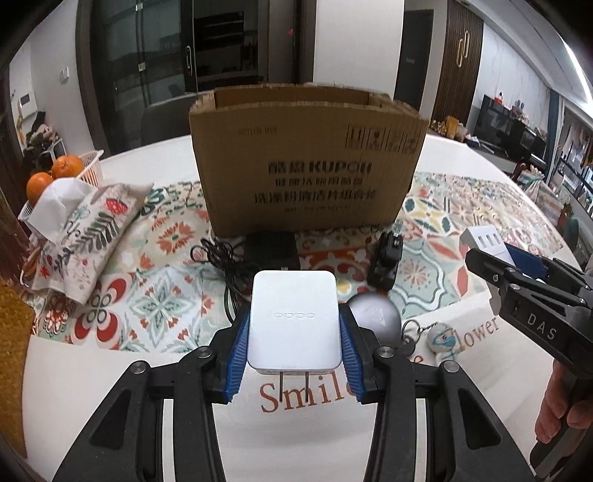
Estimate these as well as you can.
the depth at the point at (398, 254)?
Roughly 7.5 inches
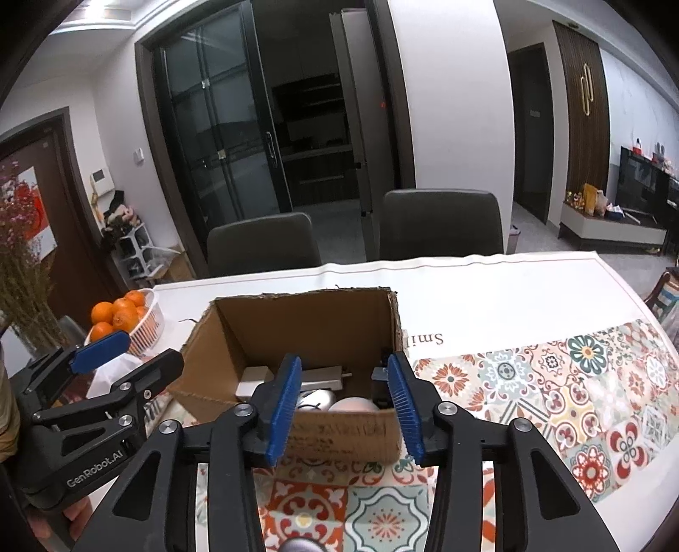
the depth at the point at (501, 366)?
Roughly 13.1 inches
